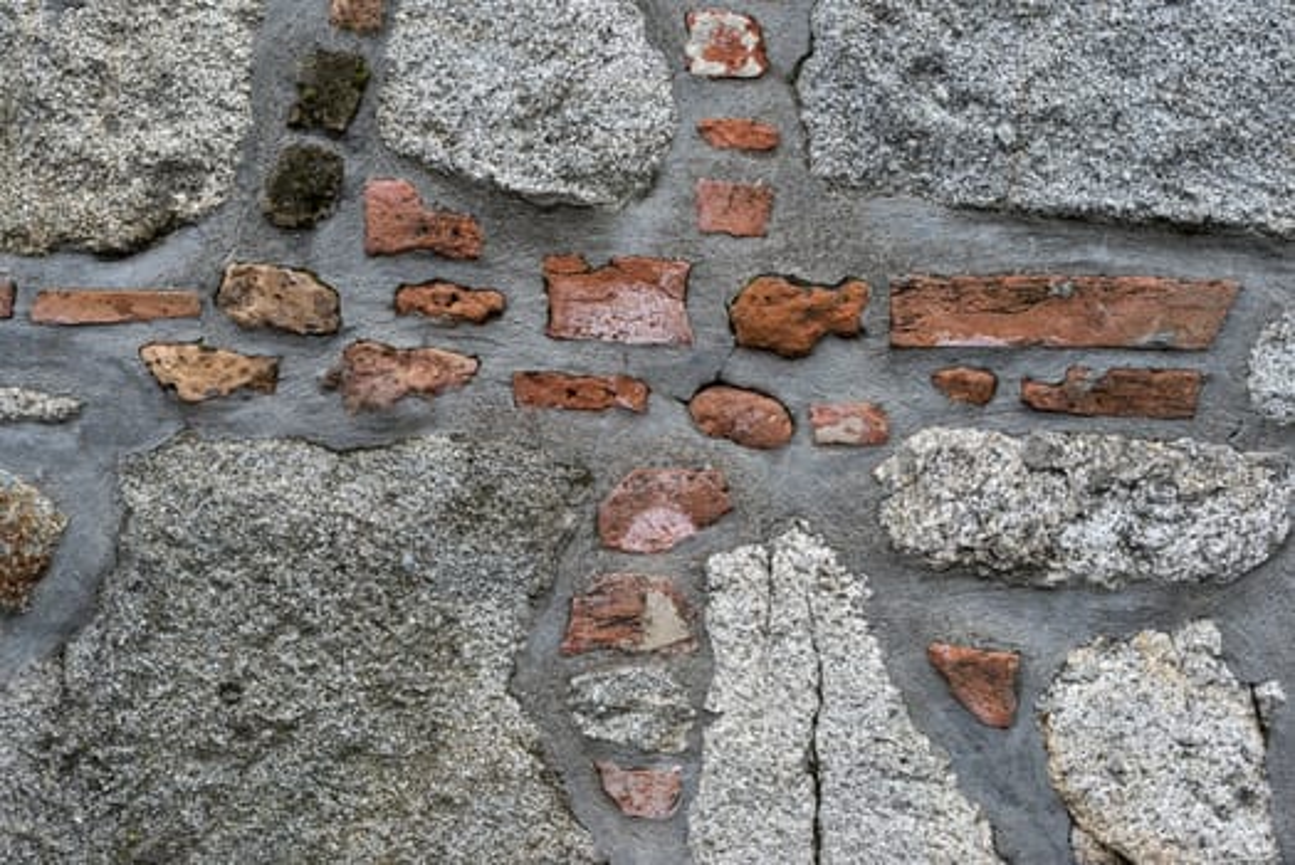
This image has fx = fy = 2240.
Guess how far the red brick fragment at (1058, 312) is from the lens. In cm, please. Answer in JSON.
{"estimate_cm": 156.7}
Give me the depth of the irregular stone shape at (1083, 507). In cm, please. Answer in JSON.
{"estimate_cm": 156.3}
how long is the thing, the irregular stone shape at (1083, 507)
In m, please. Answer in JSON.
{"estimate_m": 0.280}
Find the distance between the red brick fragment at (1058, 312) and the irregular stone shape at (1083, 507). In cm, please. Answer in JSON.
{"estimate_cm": 13.8}
